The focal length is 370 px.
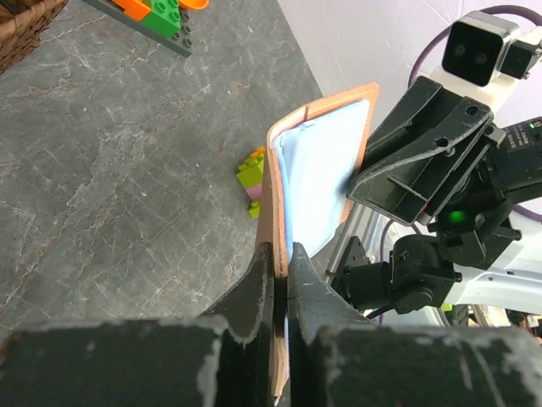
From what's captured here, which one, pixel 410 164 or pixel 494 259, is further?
pixel 494 259

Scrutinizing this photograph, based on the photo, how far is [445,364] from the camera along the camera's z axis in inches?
1.21

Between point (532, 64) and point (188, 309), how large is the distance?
321mm

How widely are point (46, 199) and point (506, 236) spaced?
39.7 cm

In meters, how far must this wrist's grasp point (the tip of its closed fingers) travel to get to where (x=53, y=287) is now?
0.160

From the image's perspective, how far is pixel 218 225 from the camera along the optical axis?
1.166 ft

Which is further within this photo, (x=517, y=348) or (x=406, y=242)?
(x=406, y=242)

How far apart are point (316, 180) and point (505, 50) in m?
0.183

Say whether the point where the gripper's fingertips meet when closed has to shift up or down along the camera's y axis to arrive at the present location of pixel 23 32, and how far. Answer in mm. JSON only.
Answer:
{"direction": "up", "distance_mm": 106}

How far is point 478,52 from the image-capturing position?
0.259 meters

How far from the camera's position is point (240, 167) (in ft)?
1.317

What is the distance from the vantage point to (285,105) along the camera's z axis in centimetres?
53.8

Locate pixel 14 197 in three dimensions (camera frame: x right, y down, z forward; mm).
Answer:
(-153, -3, 223)

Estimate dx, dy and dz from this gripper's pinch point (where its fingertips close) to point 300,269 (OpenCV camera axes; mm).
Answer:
(4, 1, -40)

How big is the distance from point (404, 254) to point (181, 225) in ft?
0.920

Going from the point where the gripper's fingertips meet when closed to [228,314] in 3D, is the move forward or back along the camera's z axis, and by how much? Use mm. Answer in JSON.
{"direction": "back", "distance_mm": 69}

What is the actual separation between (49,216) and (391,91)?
593mm

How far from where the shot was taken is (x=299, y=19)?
648 millimetres

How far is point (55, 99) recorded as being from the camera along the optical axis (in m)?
0.260

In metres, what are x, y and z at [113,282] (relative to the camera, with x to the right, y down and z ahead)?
(-0.109, 0.055, 0.257)

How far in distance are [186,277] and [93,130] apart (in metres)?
0.136

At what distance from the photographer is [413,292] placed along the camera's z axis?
426 mm

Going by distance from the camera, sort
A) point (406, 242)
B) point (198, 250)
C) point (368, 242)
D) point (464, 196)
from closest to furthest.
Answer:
point (198, 250) < point (464, 196) < point (406, 242) < point (368, 242)

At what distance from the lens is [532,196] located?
324mm

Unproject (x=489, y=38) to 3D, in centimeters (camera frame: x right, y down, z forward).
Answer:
(15.4, -11.6, 24.8)

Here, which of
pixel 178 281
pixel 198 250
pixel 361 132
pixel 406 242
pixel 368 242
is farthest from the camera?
pixel 368 242

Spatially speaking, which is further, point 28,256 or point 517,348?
point 28,256
